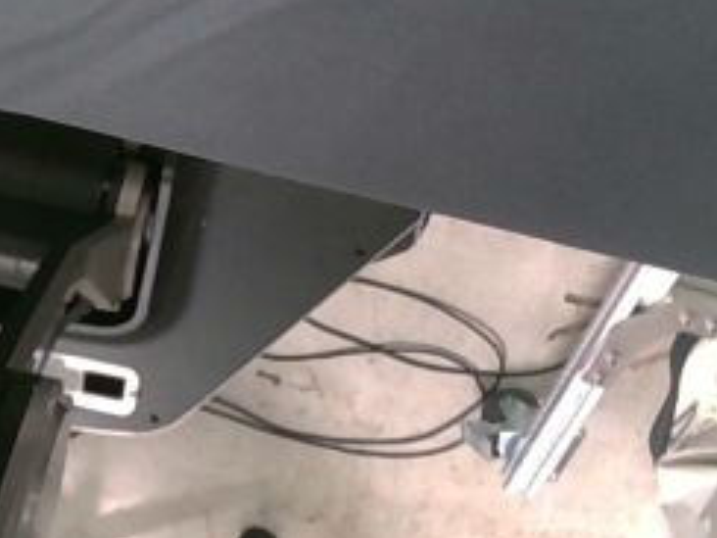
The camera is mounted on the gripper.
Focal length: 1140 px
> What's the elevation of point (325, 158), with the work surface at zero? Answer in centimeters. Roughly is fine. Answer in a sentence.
Measured up from the work surface, point (325, 158) is at 0 cm.
